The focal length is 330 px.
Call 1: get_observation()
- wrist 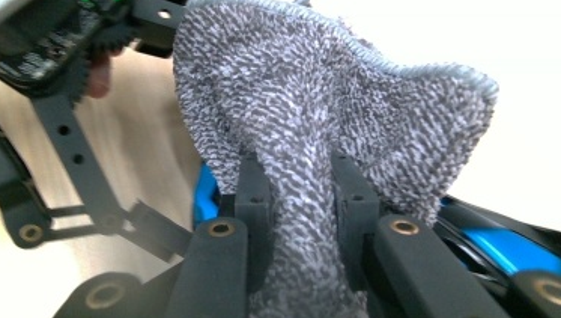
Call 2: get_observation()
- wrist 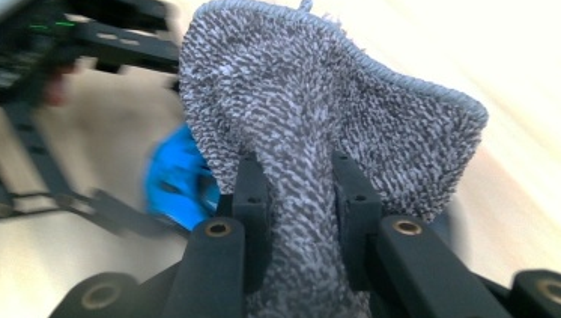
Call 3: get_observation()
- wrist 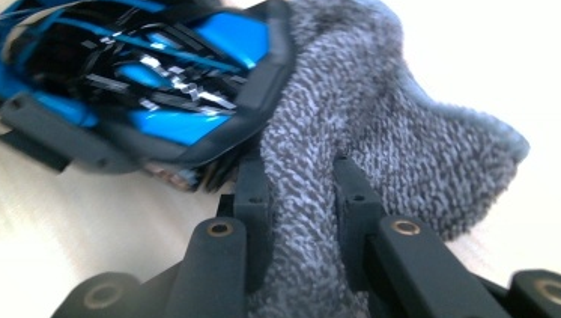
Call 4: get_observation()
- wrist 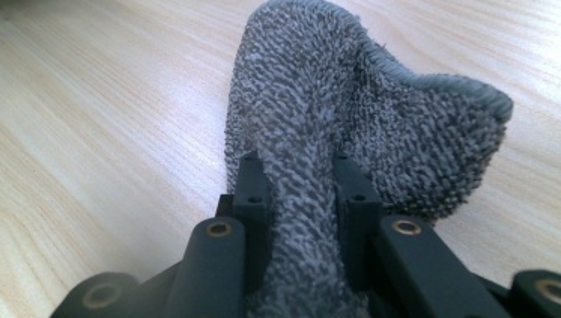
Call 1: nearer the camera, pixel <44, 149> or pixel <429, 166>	pixel <429, 166>
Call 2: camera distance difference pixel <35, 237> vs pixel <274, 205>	9.4cm
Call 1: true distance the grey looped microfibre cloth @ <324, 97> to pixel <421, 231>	4.3cm
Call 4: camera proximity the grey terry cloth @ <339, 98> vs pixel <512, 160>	the grey terry cloth @ <339, 98>
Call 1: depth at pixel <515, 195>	15.3cm
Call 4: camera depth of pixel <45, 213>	12.7cm
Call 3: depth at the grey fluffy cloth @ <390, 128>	9.3cm
